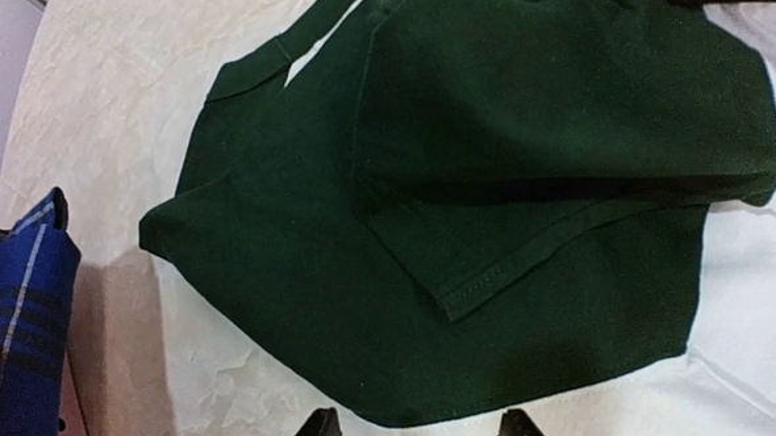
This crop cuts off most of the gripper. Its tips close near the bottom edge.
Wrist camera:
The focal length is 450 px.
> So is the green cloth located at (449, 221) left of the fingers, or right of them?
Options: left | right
right
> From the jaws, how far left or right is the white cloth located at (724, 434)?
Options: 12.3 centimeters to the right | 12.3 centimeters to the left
12.3 centimeters to the right
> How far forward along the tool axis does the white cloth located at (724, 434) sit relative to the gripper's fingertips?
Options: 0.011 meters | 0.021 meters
0.021 meters
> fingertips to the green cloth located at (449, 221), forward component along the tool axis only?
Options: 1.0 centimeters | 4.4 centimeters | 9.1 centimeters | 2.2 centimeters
9.1 centimeters
